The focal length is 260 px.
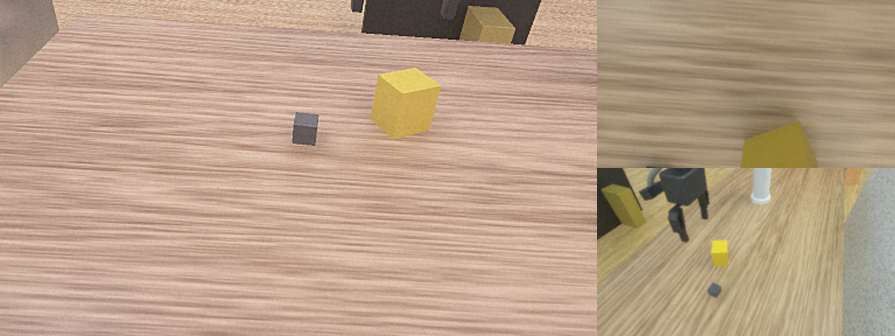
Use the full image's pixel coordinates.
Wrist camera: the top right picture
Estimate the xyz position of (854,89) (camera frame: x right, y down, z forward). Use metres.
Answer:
(0.088, 0.005, 0.206)

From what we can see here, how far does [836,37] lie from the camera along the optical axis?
191 millimetres

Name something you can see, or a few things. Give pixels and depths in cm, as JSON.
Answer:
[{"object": "block", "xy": [779, 160], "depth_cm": 18.7}]

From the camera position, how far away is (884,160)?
0.756ft

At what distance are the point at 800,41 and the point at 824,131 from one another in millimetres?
83

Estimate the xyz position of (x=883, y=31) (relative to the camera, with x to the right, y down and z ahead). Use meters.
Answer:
(0.102, -0.039, 0.186)

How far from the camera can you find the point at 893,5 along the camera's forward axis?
17.8cm

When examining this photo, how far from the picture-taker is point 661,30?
7.88 inches

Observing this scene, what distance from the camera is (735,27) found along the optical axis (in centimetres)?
19.4

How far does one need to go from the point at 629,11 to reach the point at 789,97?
0.14 meters

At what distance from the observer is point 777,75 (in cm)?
20.7

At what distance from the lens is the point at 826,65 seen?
200 millimetres

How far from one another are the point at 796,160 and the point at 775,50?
82 mm

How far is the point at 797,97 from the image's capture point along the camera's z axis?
21.3 cm
